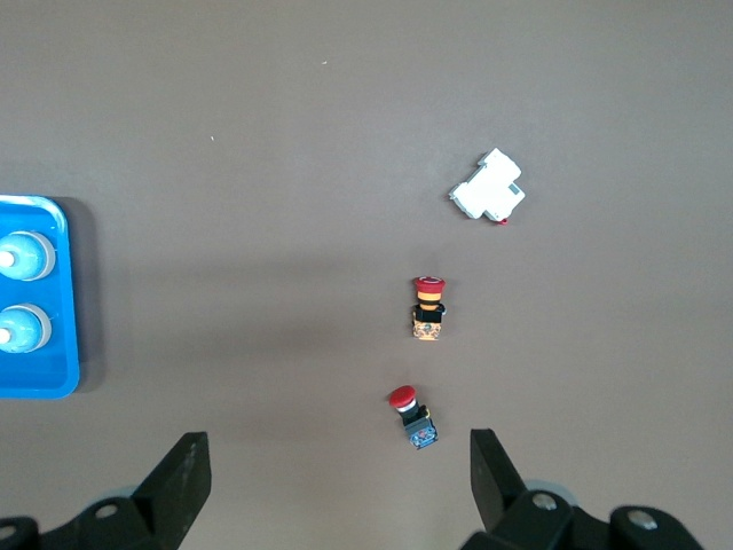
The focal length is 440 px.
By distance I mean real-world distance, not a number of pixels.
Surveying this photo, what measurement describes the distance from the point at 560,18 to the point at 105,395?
0.763 m

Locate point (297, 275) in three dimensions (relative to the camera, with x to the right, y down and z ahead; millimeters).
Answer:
(-94, -2, 578)

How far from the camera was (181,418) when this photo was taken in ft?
2.009

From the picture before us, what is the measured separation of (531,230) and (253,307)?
374mm

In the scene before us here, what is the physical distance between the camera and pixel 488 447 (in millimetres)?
133

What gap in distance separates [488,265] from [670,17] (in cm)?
36.0

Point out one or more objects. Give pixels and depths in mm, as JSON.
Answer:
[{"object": "bells", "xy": [21, 330], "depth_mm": 555}]

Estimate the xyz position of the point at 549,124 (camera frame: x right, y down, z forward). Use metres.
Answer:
(0.222, -0.188, 0.544)

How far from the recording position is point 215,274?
1.899ft

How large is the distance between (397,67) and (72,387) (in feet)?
1.908

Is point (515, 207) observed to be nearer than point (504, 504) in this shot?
No

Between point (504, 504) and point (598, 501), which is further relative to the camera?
point (598, 501)

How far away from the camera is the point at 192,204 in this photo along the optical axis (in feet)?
1.852

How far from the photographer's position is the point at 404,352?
0.593 m

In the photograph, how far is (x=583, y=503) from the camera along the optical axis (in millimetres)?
626

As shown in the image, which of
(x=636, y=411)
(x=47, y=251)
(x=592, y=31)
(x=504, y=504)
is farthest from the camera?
(x=636, y=411)

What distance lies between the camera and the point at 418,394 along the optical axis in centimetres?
60.2

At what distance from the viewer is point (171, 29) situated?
530 millimetres
